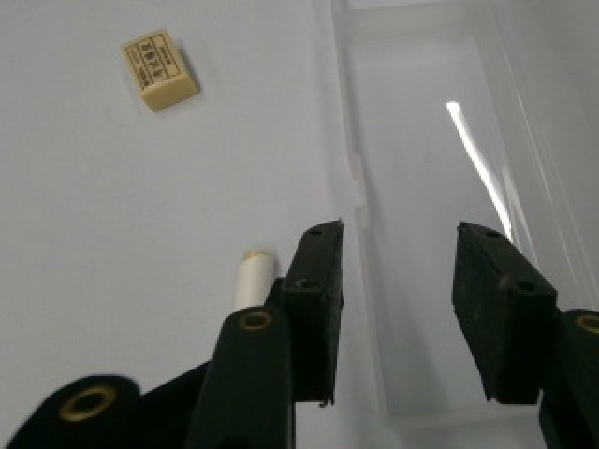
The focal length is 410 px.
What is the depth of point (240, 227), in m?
0.17
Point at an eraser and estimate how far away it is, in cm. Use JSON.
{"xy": [158, 70], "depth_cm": 18.1}
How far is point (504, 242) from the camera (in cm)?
9.0
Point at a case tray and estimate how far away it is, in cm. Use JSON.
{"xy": [431, 188], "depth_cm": 17.1}
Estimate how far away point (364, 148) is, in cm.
17.8
